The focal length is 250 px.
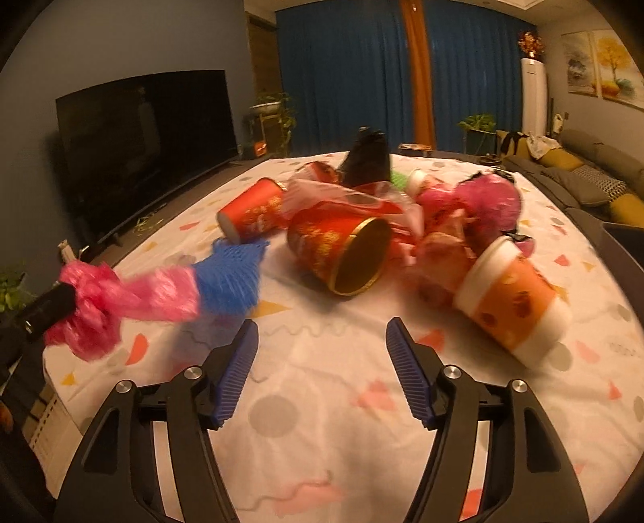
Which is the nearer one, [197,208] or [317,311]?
[317,311]

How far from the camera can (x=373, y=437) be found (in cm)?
11.7

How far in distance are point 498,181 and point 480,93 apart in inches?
132.48

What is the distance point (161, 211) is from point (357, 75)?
9.096 ft

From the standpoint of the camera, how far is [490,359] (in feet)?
0.466

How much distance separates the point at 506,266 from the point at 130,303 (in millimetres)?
221

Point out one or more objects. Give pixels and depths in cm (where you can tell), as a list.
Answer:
- orange paper cup (511, 301): 12.3 cm
- gold-rimmed red cup (338, 254): 18.8 cm
- blue foam net (229, 274)

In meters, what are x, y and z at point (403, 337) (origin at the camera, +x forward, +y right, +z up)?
(0.097, 0.034, -0.031)

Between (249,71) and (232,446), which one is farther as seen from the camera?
(249,71)

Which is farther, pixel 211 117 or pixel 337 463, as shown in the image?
pixel 211 117

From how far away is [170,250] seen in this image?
0.322 meters

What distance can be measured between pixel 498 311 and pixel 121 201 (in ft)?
5.158

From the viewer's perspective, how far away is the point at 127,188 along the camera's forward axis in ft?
3.471

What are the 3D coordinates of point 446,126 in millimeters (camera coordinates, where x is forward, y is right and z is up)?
(2511, 1582, 1723)

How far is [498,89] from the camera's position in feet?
6.369

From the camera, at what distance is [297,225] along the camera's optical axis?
235 millimetres

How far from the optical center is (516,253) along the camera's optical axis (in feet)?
0.439

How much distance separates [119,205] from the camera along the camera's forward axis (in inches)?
40.32
